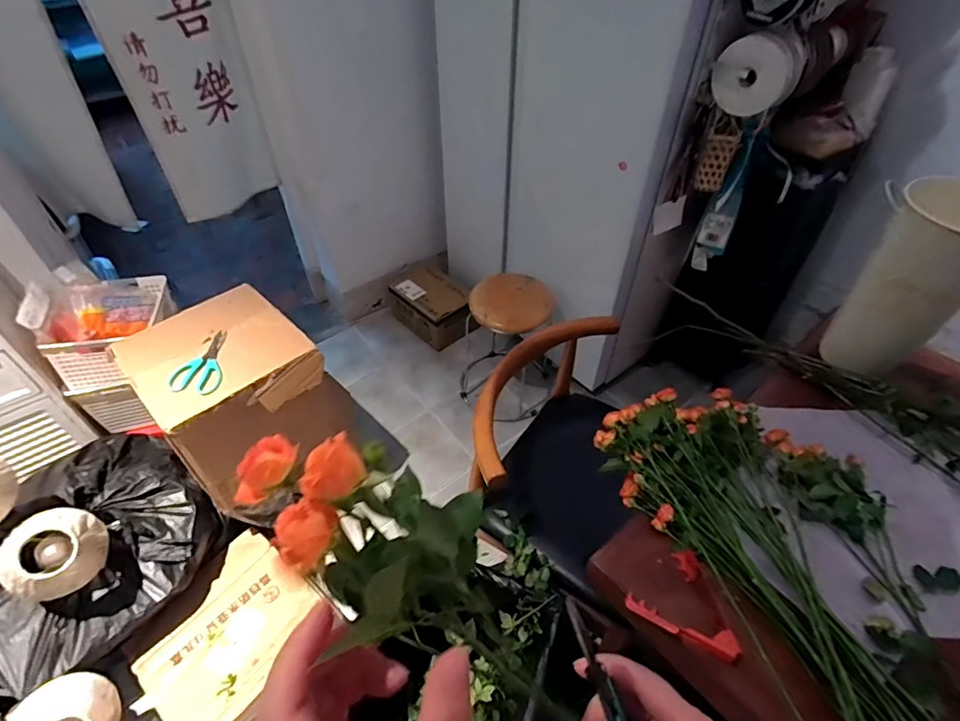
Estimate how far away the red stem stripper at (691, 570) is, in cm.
66.0
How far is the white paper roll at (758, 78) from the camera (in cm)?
111.2
